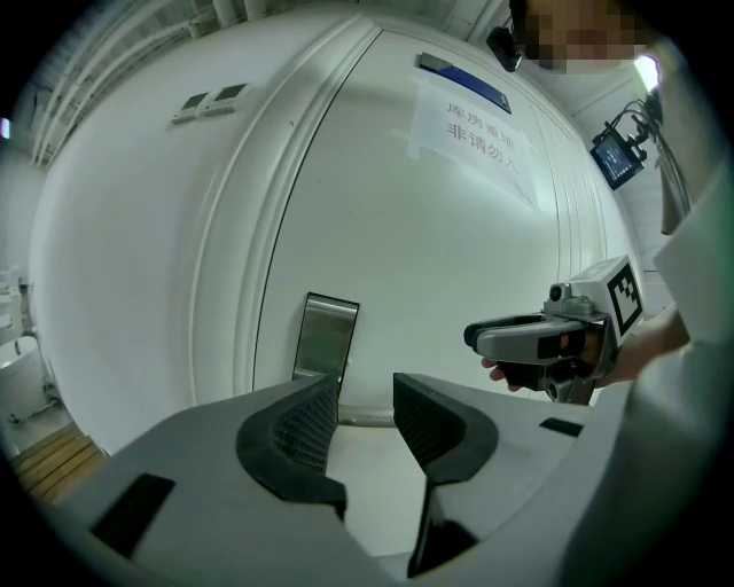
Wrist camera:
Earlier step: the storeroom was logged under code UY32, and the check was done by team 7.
<question>How much distance separates the camera from pixel (284, 171)? Answer in cm. A rough figure will do.</question>
<answer>20 cm</answer>
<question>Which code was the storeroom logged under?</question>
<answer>UY32</answer>
<question>please estimate depth for pixel (328, 194)
Answer in cm. A rough figure will do.</question>
<answer>22 cm</answer>
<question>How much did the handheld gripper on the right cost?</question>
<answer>Can't tell from the photo.</answer>
<question>Range to the spot located at (325, 335)? Answer in cm. A rough figure will do.</question>
<answer>22 cm</answer>
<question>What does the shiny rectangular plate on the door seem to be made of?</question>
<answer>Metal.</answer>
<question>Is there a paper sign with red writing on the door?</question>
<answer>Yes, there is.</answer>
